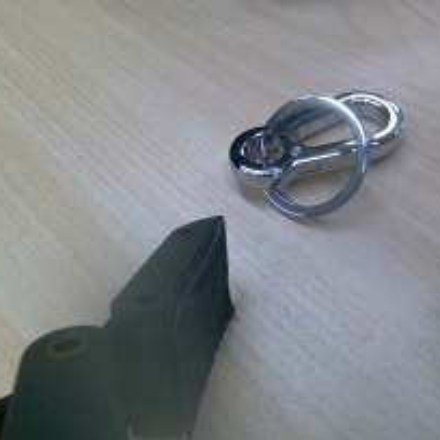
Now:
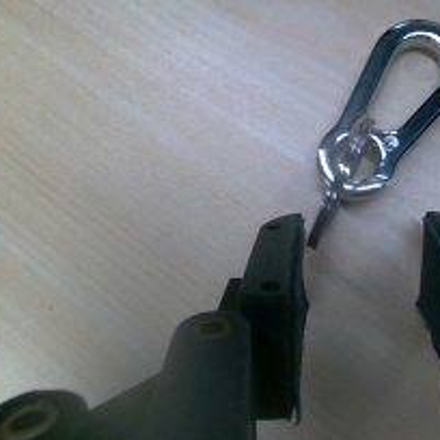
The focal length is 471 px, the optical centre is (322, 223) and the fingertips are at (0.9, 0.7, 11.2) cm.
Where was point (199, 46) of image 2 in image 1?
[235, 30]
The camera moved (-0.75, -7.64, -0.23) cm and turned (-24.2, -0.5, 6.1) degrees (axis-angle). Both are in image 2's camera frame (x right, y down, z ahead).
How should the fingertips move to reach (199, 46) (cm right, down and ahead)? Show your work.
Same point in image 1: (235, 30)
Lens distortion: small
Without the rotation = (235, 30) rotated by (24.2, 0.5, -6.1) degrees = (171, -256)
Parallax in y = -256 - 46 = -302 px
Pixels from centre = -256 - 223 = -479 px
Depth = (focal length * move down - pixels from centre * move ahead) / parallax = (471 * (-7.64) - (-479) * (-0.23)) / (-302) = (-3598.44 - 110.17) / (-302) = -3708.61 / (-302) = 12.3 cm
Right of the camera = (x - centre x) * depth / focal length = (199 - 322) * 12.3 / 471 = -3.2 cm
Down from the camera = (y - centre y) * depth / focal length = (46 - 223) * 12.3 / 471 = -4.6 cm
From the fingertips = (right, down, depth) - fingertips = (-3.2, -4.6, 12.3) - (0.9, 0.7, 11.2) = (-4.1, -5.3, 1.1) cm
Is that point where the fingertips would close? no
